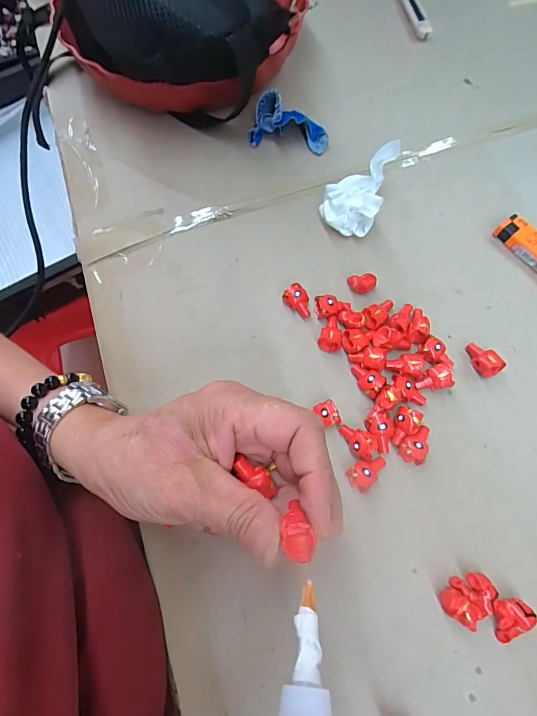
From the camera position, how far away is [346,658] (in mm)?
218

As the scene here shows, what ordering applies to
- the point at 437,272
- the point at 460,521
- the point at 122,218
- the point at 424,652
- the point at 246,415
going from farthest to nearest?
the point at 122,218 → the point at 437,272 → the point at 460,521 → the point at 424,652 → the point at 246,415

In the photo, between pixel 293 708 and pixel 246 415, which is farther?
pixel 246 415

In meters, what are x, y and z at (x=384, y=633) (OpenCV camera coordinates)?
(0.065, 0.156, 0.222)

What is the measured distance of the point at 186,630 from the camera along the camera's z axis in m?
0.232

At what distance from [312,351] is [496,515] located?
156 millimetres

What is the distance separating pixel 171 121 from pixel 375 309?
0.915 ft

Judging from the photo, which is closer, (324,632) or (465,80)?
(324,632)

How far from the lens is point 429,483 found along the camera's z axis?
254 mm

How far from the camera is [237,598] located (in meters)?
0.235

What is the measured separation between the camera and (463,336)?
0.287m

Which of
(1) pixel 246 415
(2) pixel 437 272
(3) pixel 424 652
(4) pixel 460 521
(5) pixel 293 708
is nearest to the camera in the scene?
(5) pixel 293 708

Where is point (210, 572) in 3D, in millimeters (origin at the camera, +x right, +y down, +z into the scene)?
(-36, 132, 242)

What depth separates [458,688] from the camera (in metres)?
0.213

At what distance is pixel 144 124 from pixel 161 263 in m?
0.166

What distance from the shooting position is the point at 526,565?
23.2 cm

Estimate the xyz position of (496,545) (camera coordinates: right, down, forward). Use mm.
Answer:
(138, 114, 238)

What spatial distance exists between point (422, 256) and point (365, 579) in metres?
0.237

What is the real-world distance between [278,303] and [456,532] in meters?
0.193

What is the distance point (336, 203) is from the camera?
304 mm

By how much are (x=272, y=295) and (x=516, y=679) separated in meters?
0.274

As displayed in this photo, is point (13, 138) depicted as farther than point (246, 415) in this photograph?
Yes

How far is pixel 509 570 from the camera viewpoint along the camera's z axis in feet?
0.762
